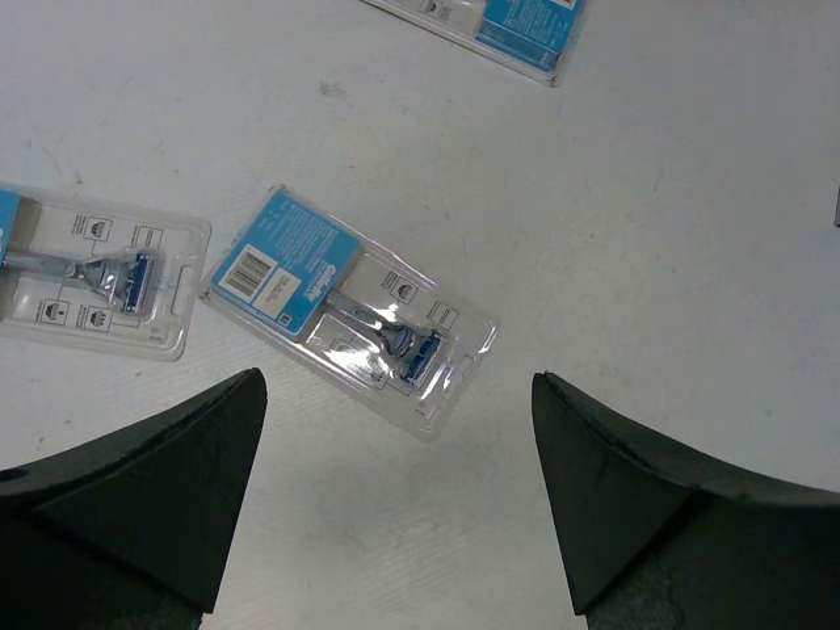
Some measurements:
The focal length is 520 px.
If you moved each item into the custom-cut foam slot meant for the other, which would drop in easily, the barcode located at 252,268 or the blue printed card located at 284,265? The barcode.
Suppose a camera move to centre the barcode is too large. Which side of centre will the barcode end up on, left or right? Right.
